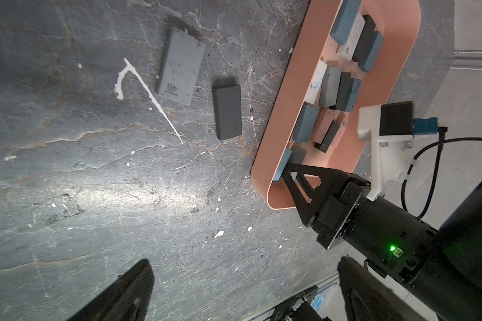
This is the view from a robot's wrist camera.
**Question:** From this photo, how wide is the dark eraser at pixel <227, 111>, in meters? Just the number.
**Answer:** 0.026

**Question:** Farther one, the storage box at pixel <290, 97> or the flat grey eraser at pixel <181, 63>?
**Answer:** storage box

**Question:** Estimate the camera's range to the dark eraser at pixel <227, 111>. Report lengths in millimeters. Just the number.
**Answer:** 175

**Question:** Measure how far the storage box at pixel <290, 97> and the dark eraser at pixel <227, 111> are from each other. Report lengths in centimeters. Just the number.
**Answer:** 6.6

